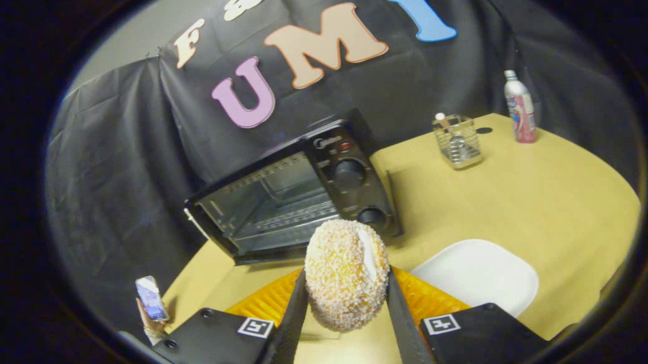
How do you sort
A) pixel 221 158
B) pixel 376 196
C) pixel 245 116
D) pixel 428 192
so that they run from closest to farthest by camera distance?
pixel 376 196
pixel 428 192
pixel 245 116
pixel 221 158

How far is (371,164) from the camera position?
0.211m

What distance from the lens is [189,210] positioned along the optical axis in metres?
0.323

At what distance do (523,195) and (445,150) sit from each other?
0.207m

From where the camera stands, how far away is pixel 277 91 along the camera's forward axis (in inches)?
27.13

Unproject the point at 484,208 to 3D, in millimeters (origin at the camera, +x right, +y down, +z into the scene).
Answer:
(239, 44, 236)

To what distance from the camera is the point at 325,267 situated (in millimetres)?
110

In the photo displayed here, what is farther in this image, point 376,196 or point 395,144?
point 395,144

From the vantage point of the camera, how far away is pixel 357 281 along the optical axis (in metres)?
0.099

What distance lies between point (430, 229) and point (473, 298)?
147mm

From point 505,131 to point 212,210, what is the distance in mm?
749

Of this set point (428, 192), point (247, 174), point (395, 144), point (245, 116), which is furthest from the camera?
point (245, 116)

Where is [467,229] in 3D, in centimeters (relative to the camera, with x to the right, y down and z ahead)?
(19.5, 7.5, 22.3)

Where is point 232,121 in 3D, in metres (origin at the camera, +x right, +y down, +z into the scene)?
(-0.412, -0.305, 0.808)

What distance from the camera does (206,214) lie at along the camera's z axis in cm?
34.0

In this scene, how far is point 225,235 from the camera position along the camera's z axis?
0.359m

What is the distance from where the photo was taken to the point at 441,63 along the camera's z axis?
49.3 cm

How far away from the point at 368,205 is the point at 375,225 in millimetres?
30

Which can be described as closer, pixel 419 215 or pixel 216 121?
pixel 419 215

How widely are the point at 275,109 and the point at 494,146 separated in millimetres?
731

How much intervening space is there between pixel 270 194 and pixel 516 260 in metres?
0.527

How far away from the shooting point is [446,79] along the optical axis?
1.708 feet

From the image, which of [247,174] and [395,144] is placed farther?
[395,144]
